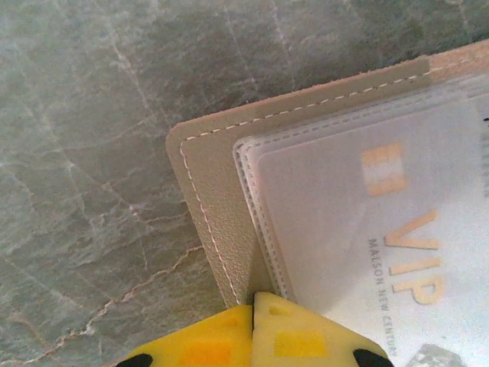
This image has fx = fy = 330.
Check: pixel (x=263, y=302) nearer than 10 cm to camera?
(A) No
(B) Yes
B
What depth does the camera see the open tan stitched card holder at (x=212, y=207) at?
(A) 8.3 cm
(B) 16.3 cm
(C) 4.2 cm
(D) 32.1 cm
A
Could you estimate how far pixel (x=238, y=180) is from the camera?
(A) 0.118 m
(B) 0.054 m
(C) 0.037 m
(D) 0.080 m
D
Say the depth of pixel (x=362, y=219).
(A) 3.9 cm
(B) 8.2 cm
B
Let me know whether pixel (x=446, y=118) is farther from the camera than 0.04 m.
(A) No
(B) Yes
B
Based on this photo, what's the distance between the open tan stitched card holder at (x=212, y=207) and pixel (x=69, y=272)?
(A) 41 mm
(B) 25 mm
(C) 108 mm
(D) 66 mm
A
